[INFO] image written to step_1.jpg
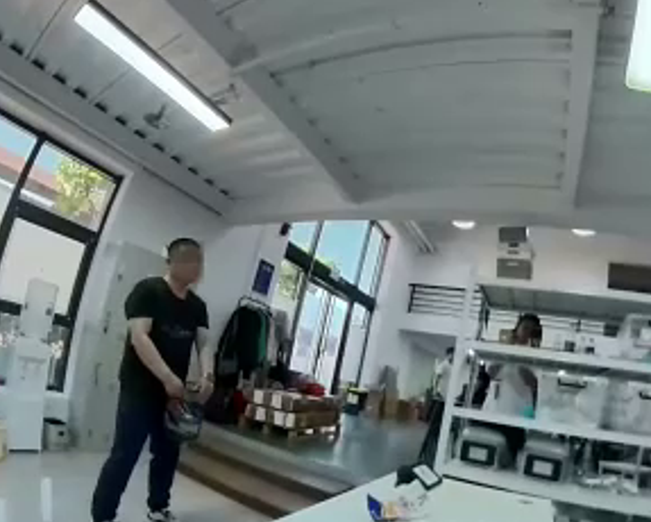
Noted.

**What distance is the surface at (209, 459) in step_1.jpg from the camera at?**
about 2.92 m

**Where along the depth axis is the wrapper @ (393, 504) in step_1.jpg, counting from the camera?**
about 0.69 m

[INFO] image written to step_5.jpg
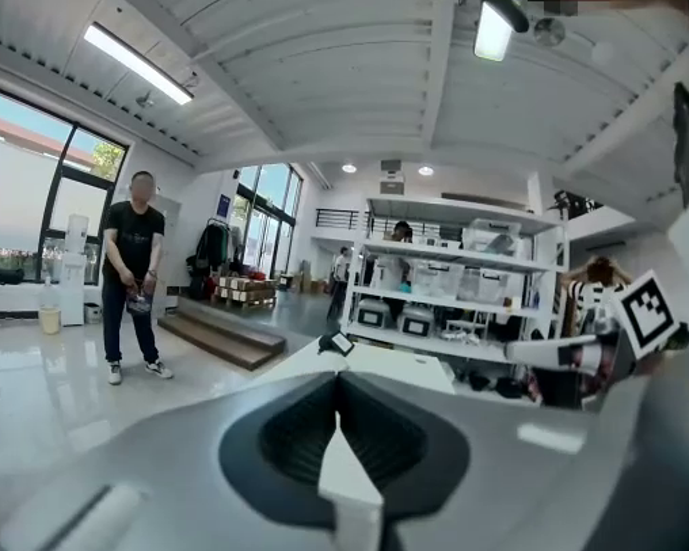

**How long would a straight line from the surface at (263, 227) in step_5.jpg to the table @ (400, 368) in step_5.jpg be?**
about 5.86 m

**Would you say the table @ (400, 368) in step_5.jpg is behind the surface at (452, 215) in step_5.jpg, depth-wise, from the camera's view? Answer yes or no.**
no

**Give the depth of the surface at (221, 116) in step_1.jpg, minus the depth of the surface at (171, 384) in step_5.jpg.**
1.17 m

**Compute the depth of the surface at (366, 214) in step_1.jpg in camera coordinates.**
about 3.45 m

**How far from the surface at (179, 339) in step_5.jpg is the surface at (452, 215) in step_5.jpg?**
about 3.38 m

